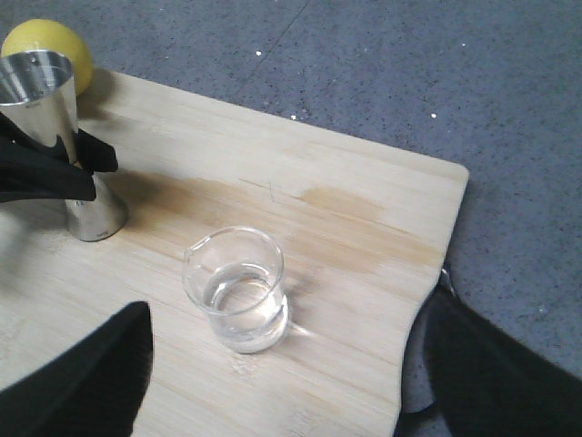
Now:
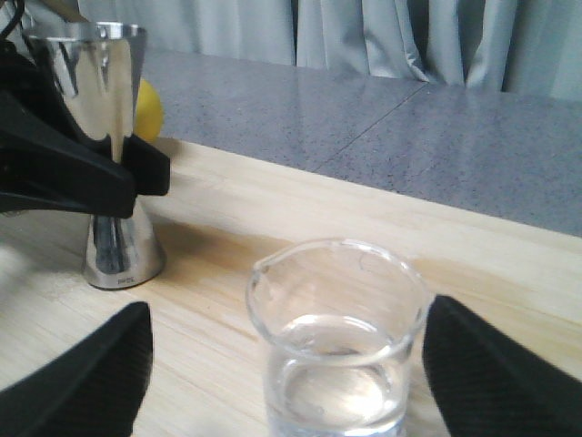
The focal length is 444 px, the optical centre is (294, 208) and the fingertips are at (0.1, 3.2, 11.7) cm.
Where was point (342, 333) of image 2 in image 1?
[242, 270]
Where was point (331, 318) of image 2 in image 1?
[234, 265]
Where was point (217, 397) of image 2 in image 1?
[180, 309]
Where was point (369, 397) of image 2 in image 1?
[267, 304]
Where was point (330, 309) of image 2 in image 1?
[233, 260]
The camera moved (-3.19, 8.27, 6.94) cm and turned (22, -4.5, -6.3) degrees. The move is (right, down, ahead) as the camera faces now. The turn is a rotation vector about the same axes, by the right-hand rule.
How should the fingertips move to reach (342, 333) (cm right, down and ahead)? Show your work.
In image 1: (242, 270)
Lens distortion: small
With the camera's turn undone = (242, 270) rotated by (-22, 4.5, 6.3) degrees = (255, 457)
Shift in y = 457 - 333 = 124 px
Pixels from centre = 457 - 208 = 249 px
Depth = (focal length * move down - pixels from centre * move ahead) / shift = (444 * 8.27 - 249 * 6.94) / 124 = (3671.88 - 1728.06) / 124 = 1943.82 / 124 = 15.7 cm
Right of the camera = (x - centre x) * depth / focal length = (342 - 294) * 15.7 / 444 = 1.7 cm
Down from the camera = (y - centre y) * depth / focal length = (333 - 208) * 15.7 / 444 = 4.4 cm
From the fingertips = (right, down, depth) - fingertips = (1.7, 4.4, 15.7) - (0.1, 3.2, 11.7) = (1.6, 1.2, 4.0) cm
Between the fingers? no
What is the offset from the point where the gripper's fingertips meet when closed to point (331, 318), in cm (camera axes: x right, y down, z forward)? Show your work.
In image 1: (234, 265)
Lens distortion: small
With the camera's turn undone = (234, 265) rotated by (-22, 4.5, 6.3) degrees = (247, 449)
Shift in y = 449 - 318 = 131 px
Pixels from centre = 449 - 208 = 241 px
Depth = (focal length * move down - pixels from centre * move ahead) / shift = (444 * 8.27 - 241 * 6.94) / 131 = (3671.88 - 1672.54) / 131 = 1999.34 / 131 = 15.3 cm
Right of the camera = (x - centre x) * depth / focal length = (331 - 294) * 15.3 / 444 = 1.3 cm
Down from the camera = (y - centre y) * depth / focal length = (318 - 208) * 15.3 / 444 = 3.8 cm
From the fingertips = (right, down, depth) - fingertips = (1.3, 3.8, 15.3) - (0.1, 3.2, 11.7) = (1.2, 0.6, 3.6) cm
Between the fingers? no
